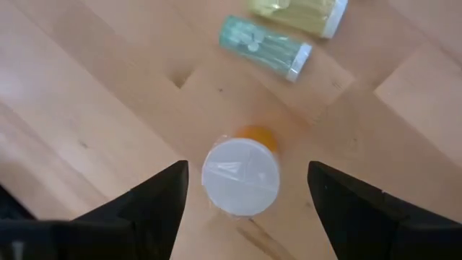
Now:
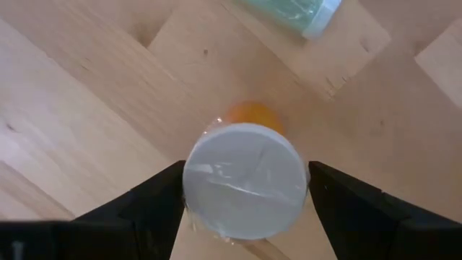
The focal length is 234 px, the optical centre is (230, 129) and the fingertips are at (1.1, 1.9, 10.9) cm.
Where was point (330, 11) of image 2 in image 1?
[300, 62]
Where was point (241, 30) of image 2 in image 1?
[245, 76]
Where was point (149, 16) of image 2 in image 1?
[182, 67]
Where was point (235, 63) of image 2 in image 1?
[242, 98]
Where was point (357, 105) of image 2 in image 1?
[334, 127]
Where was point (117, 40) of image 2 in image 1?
[160, 83]
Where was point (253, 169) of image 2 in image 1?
[244, 167]
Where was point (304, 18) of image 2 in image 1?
[284, 67]
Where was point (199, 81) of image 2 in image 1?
[216, 110]
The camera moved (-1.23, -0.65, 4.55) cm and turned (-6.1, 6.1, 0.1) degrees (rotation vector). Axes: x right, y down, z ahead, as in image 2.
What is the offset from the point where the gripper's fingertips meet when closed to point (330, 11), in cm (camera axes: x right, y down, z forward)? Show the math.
Match in image 1: (300, 62)
Lens distortion: small
With the camera's turn undone = (300, 62) rotated by (6.1, -6.1, -0.1) degrees = (275, 36)
Disparity in x = 275 − 330 = -55 px
Pixels from centre = 275 − 230 = 45 px
Depth = (focal length × move right − pixels from centre × move ahead) / disparity = (234 × (-1.23) − 45 × 4.55) / (-55) = (-287.82 − 204.75) / (-55) = -492.57 / (-55) = 9.0 cm
Right of the camera = (x − centre x) × depth / focal length = (330 − 230) × 9.0 / 234 = 3.8 cm
Down from the camera = (y − centre y) × depth / focal length = (11 − 129) × 9.0 / 234 = -4.5 cm
Offset = (right, down, depth) − fingertips = (3.8, -4.5, 9.0) − (1.1, 1.9, 10.9) = (2.7, -6.4, -1.9) cm
Between the fingers? no
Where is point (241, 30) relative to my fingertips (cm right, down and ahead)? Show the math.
Match in image 1: (245, 76)
Lens distortion: small
With the camera's turn undone = (245, 76) rotated by (6.1, -6.1, -0.1) degrees = (220, 49)
Disparity in x = 220 − 241 = -21 px
Pixels from centre = 220 − 230 = -10 px
Depth = (focal length × move right − pixels from centre × move ahead) / disparity = (234 × (-1.23) − (-10) × 4.55) / (-21) = (-287.82 − (-45.5)) / (-21) = -242.32 / (-21) = 11.5 cm
Right of the camera = (x − centre x) × depth / focal length = (241 − 230) × 11.5 / 234 = 0.5 cm
Down from the camera = (y − centre y) × depth / focal length = (30 − 129) × 11.5 / 234 = -4.9 cm
Offset = (right, down, depth) − fingertips = (0.5, -4.9, 11.5) − (1.1, 1.9, 10.9) = (-0.6, -6.8, 0.6) cm
Between the fingers? no
